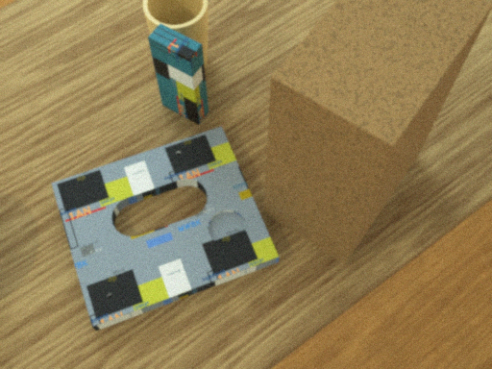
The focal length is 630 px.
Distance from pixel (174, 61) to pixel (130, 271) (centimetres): 19.8
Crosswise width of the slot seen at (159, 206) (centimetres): 4.2
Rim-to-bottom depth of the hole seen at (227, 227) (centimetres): 0.4
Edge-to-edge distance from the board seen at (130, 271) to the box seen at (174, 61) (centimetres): 1.9
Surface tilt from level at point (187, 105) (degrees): 90
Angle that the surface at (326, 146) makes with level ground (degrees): 90
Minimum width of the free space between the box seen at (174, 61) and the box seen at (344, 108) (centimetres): 11.3
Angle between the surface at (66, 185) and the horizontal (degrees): 0
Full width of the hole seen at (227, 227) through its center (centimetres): 3.6
